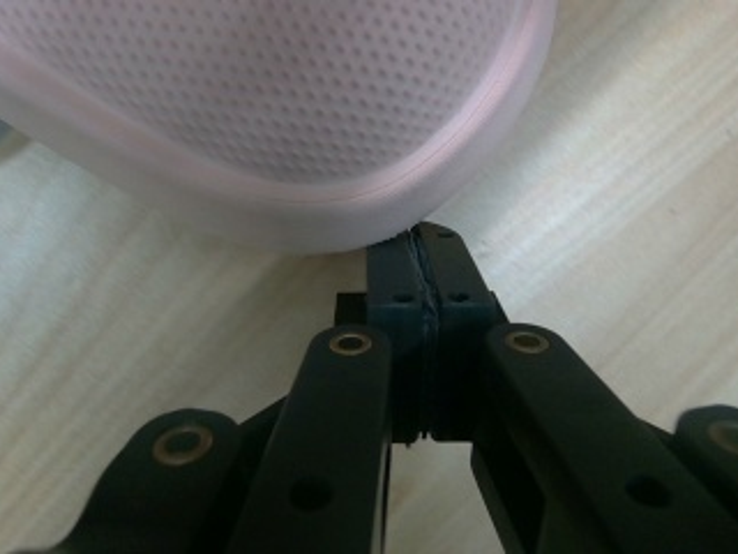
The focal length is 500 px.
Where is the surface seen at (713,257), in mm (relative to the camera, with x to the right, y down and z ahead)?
(87, -5, 124)

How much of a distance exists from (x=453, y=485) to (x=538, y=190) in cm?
7.4

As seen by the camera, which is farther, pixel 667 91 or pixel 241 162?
pixel 667 91

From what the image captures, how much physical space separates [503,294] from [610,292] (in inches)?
1.07

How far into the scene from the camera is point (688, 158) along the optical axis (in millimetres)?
122

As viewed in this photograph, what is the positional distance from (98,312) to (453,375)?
0.08 m

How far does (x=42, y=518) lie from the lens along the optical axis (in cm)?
11.2

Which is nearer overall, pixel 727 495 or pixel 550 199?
pixel 727 495

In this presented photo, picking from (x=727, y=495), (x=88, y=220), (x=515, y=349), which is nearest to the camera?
(x=727, y=495)

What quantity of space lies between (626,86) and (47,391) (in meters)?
0.15

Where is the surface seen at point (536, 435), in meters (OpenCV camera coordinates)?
(0.020, 0.019, 0.061)

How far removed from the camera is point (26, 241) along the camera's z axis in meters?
0.11

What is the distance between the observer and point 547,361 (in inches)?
2.84

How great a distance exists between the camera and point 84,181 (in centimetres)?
10.9

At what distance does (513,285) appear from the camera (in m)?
0.12

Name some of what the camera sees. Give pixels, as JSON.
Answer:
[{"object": "pale pink mesh-dotted slipper", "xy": [268, 105]}]

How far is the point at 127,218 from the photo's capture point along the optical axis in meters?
0.11

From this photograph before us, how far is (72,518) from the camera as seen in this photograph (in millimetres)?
112
